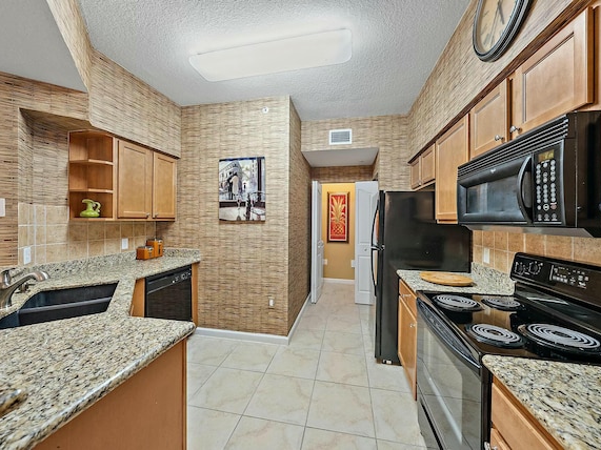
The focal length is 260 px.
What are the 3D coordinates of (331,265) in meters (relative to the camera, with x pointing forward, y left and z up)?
(5.45, -0.65, -0.86)

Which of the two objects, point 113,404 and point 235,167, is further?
point 235,167

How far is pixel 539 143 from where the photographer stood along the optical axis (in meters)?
0.94

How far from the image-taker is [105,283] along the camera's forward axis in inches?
76.5

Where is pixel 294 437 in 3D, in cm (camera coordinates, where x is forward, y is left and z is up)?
(161, 4, -133)

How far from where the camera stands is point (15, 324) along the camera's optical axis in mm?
1437

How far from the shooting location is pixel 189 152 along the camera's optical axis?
9.95 feet

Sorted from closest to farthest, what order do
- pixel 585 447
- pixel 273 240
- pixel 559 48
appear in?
1. pixel 585 447
2. pixel 559 48
3. pixel 273 240

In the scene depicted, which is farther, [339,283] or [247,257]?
[339,283]

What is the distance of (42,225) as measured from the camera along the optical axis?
80.7 inches

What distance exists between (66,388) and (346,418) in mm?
1695

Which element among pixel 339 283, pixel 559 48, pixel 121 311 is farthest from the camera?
pixel 339 283

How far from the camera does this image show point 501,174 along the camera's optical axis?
1.14m

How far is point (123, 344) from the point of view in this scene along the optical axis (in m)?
0.90

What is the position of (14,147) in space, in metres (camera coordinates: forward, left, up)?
(1.78, 1.98, 0.54)

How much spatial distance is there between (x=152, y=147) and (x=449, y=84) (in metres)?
2.76

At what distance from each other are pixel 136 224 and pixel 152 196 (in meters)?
0.47

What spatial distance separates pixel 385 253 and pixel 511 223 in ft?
4.14

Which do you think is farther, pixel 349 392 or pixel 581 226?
pixel 349 392

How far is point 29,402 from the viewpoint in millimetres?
609

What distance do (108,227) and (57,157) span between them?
0.75 m

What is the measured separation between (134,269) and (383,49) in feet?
9.34

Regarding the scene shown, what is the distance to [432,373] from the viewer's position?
1378 mm
